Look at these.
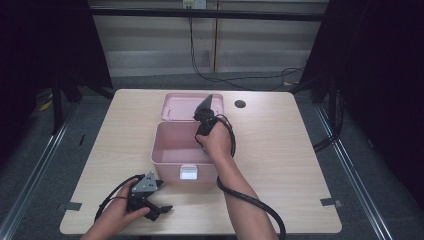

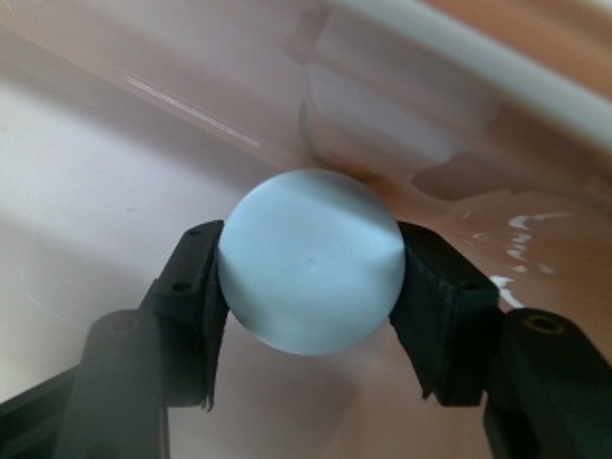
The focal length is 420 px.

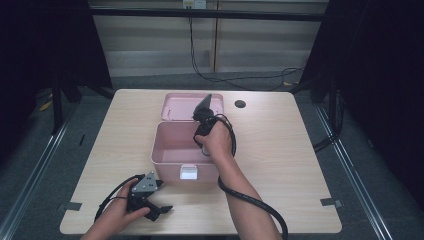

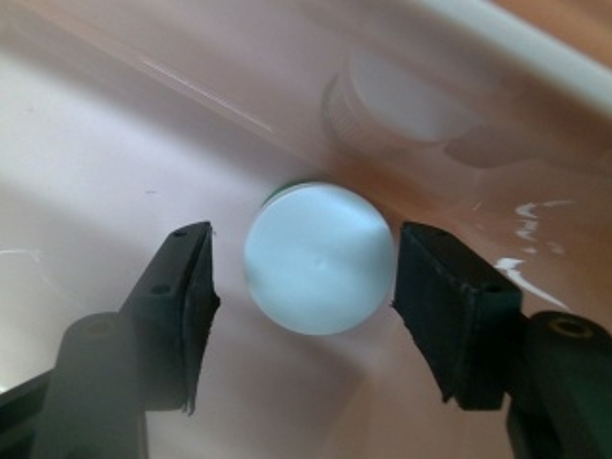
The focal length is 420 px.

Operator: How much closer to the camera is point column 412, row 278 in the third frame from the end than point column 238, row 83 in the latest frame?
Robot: 0.067 meters
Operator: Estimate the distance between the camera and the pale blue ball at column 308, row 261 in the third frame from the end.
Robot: approximately 0.086 meters
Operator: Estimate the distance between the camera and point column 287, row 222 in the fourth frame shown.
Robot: approximately 0.108 meters
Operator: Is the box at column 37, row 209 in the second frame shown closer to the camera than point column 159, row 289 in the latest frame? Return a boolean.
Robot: false
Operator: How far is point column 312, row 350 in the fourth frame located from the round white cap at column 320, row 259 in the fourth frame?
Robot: approximately 0.074 meters
